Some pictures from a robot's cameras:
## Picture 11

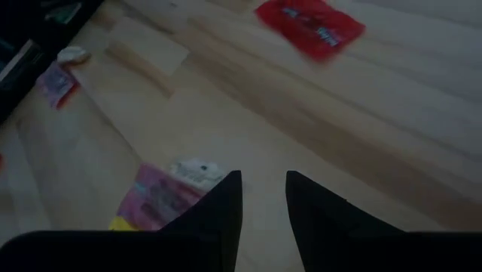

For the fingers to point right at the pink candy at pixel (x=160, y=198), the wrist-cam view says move down.
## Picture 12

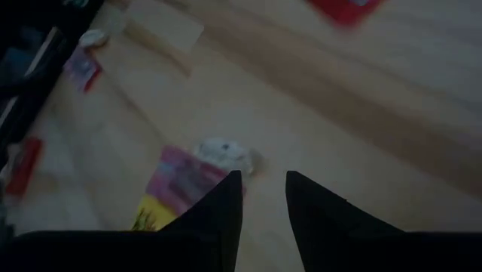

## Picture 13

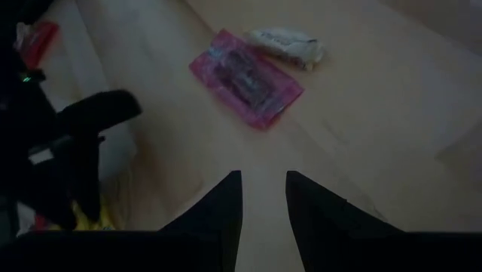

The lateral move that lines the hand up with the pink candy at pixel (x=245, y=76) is 9 millimetres to the left.
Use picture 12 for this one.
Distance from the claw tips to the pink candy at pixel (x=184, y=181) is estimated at 153 millimetres.
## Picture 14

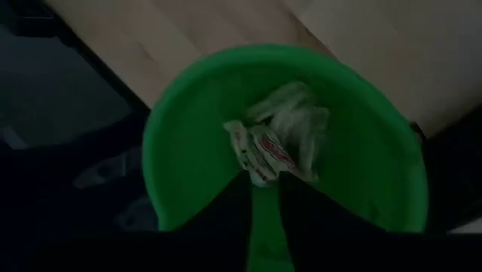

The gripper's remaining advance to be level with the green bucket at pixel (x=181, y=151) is 69 millimetres.
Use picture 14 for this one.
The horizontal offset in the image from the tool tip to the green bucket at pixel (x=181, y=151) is 56 millimetres to the left.
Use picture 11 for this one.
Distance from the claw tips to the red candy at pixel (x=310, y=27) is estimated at 194 millimetres.
